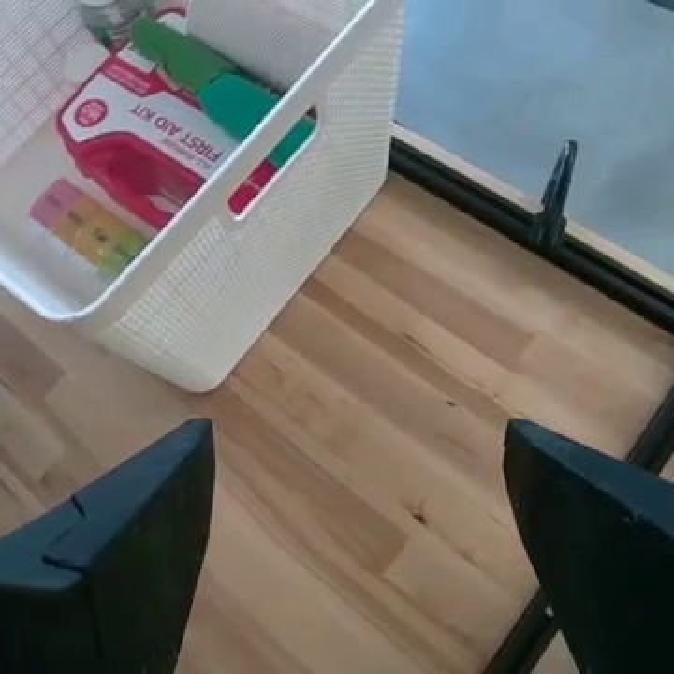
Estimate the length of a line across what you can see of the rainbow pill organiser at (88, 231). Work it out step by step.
True size ~ 5.1 cm
Edge pixels: (70, 252), (103, 206)
Apparent size = sqrt((103 - 70)**2 + (252 - 206)**2) = 57 px
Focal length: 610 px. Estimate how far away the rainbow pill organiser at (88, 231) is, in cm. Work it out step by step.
Distance from the camera = focal length * true size / apparent size = 610 * 5.1 / 57 = 54.6 cm
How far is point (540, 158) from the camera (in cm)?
150.9
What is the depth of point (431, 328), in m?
0.49
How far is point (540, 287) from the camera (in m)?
0.49
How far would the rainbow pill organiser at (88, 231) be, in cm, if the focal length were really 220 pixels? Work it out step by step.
Distance from the camera = focal length * true size / apparent size = 220 * 5.1 / 57 = 19.7 cm
